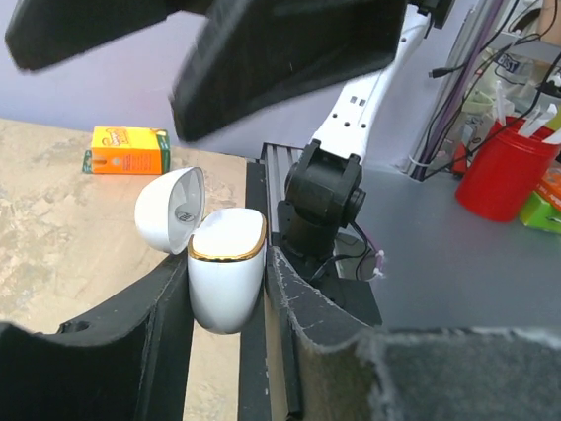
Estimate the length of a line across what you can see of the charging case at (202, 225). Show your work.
Physical size ≈ 4.8 cm
Edge pixels: (168, 173), (254, 305)
Apparent size = √((254 − 168)² + (305 − 173)²) = 158 px
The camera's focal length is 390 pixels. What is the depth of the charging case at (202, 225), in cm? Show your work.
Depth = focal length × physical size / apparent size = 390 × 4.8 / 158 = 11.8 cm
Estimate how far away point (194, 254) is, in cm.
11.1
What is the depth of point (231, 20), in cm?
8.6
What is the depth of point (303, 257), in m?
0.494
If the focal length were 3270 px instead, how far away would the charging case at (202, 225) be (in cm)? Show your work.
Depth = focal length × physical size / apparent size = 3270 × 4.8 / 158 = 99.3 cm
